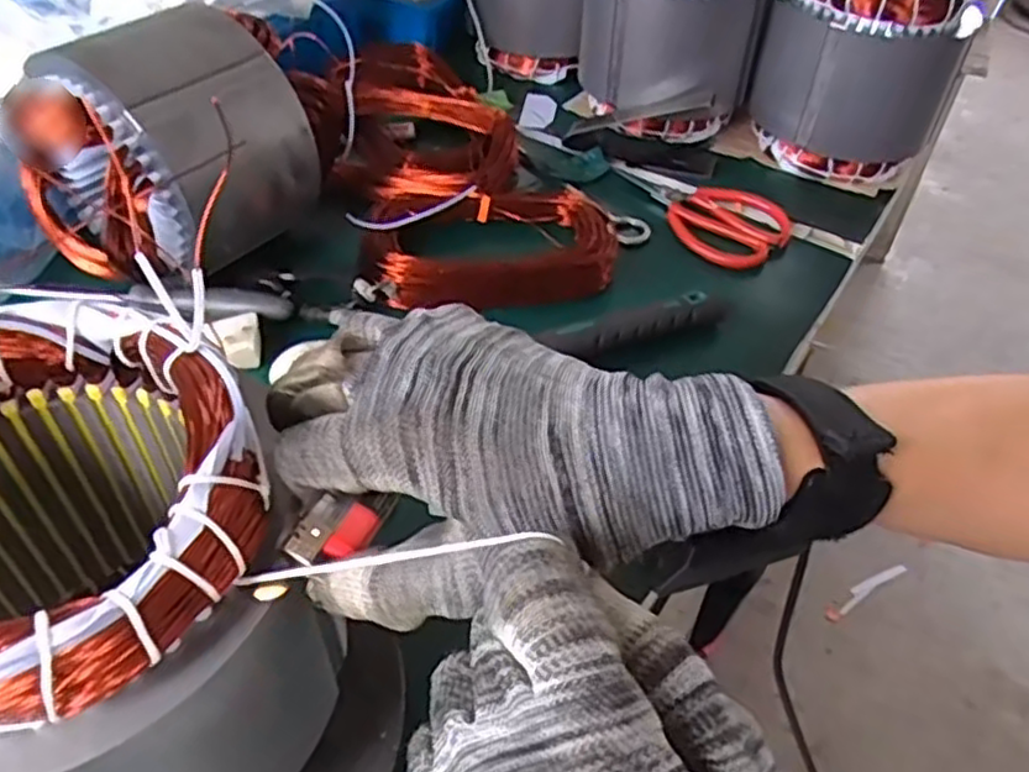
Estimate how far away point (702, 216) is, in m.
0.645
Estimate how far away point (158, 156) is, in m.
0.450
